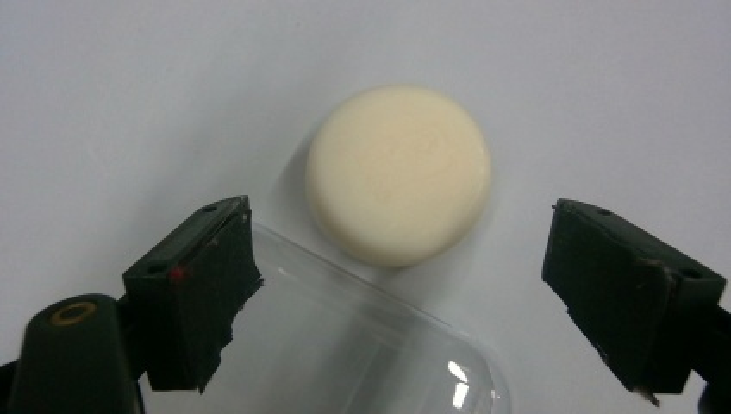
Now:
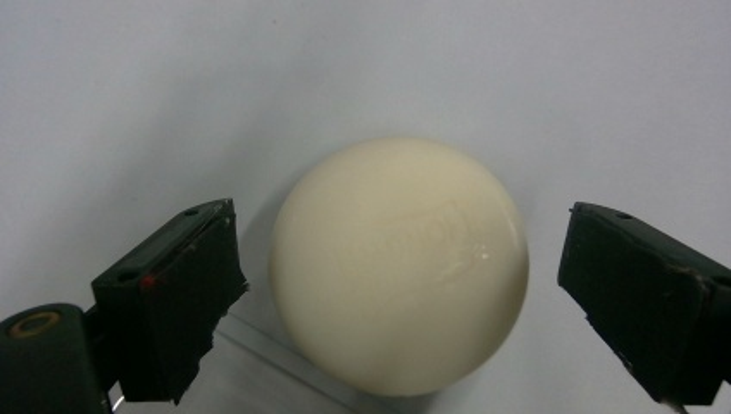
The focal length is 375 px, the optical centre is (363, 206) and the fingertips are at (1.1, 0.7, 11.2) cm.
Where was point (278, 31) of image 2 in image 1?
[300, 32]
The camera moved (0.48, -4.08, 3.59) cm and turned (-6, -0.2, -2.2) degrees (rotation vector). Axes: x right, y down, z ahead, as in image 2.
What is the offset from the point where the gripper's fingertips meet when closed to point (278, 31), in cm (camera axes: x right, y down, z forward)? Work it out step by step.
Match in image 1: (300, 32)
Lens distortion: small
With the camera's turn undone = (300, 32) rotated by (6, 0.2, 2.2) degrees = (306, -21)
Shift in y = -21 − 31 = -52 px
Pixels from centre = -21 − 206 = -227 px
Depth = (focal length × move down − pixels from centre × move ahead) / shift = (375 × (-4.08) − (-227) × 3.59) / (-52) = (-1530 − (-814.93)) / (-52) = -715.07 / (-52) = 13.8 cm
Right of the camera = (x − centre x) × depth / focal length = (278 − 363) × 13.8 / 375 = -3.1 cm
Down from the camera = (y − centre y) × depth / focal length = (31 − 206) × 13.8 / 375 = -6.4 cm
Offset = (right, down, depth) − fingertips = (-3.1, -6.4, 13.8) − (1.1, 0.7, 11.2) = (-4.2, -7.1, 2.6) cm
Would closing now pinch that exact spot? no
